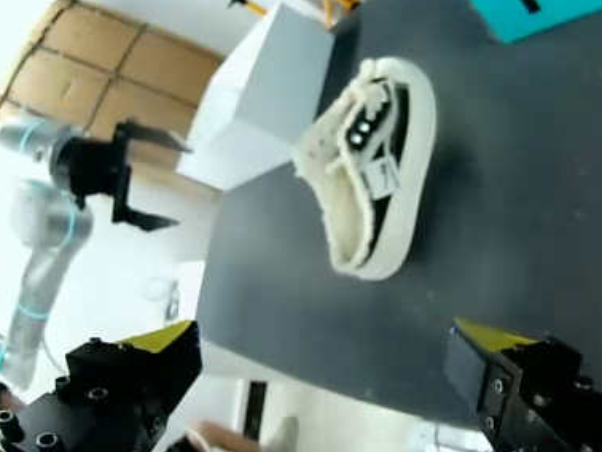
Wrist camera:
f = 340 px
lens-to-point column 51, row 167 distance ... 363 millimeters.
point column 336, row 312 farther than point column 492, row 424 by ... 308 millimeters.
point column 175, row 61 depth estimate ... 1558 millimeters.
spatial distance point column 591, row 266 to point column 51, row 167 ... 584 millimeters.
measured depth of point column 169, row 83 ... 1527 millimeters.
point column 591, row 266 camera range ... 167 millimeters.
